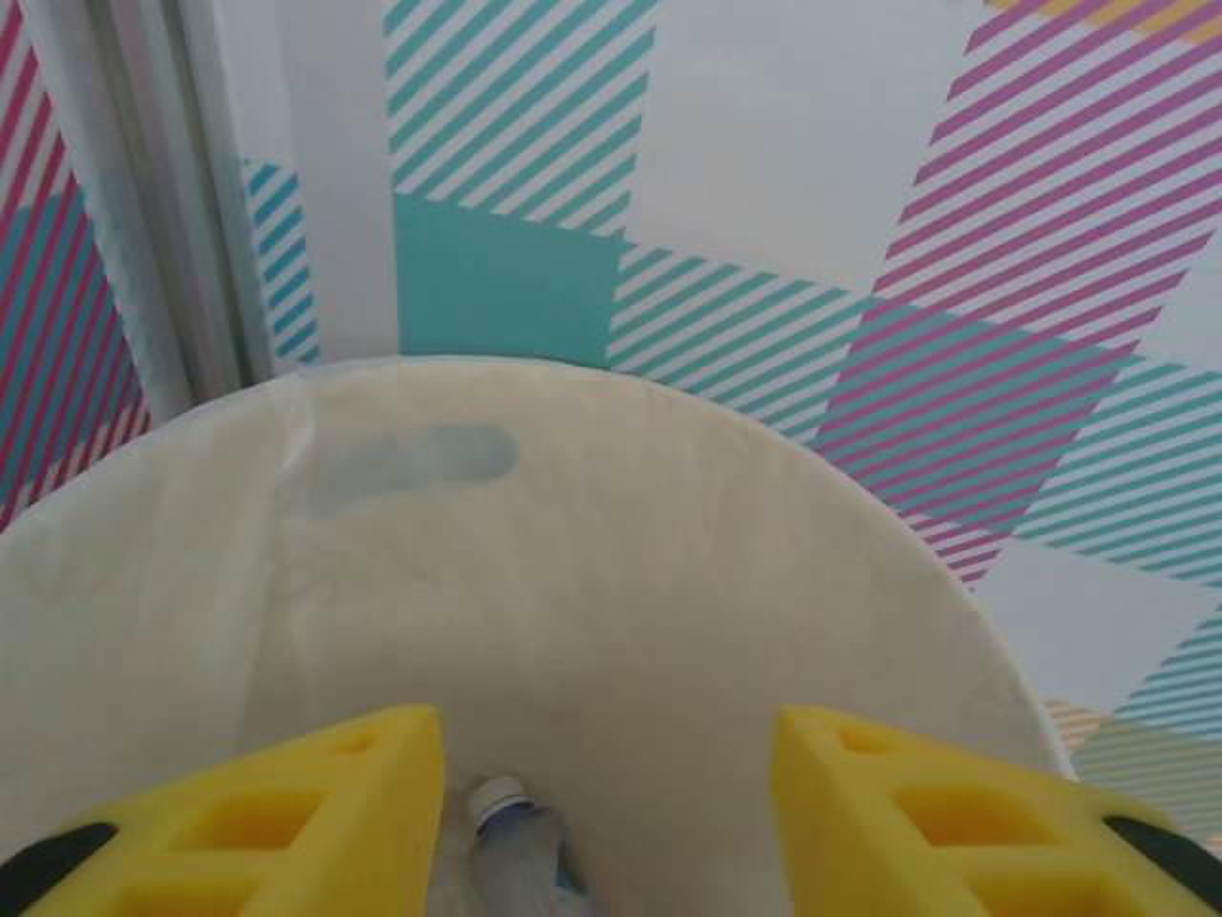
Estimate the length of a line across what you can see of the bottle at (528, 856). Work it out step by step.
Real size ≈ 5.4 cm
Edges: (474, 882), (567, 838)
Apparent size = √((567 − 474)² + (882 − 838)²) = 103 px
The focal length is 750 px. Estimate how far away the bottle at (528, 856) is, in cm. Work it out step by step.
Distance = focal length × real size ÷ apparent size = 750 × 5.4 ÷ 103 = 39.3 cm
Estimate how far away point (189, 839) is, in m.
0.064
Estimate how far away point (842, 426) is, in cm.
29.0
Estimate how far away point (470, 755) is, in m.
0.388
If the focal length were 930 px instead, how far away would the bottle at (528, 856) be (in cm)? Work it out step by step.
Distance = focal length × real size ÷ apparent size = 930 × 5.4 ÷ 103 = 48.8 cm
